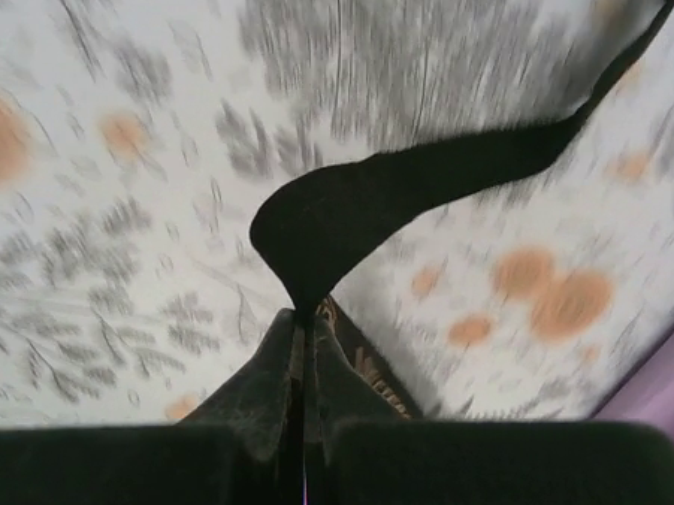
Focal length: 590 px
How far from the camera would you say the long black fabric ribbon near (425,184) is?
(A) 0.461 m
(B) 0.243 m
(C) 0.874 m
(B) 0.243 m
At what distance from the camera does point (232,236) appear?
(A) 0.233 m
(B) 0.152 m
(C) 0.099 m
(A) 0.233 m
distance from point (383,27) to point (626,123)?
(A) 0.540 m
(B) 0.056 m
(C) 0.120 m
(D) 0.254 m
(C) 0.120 m
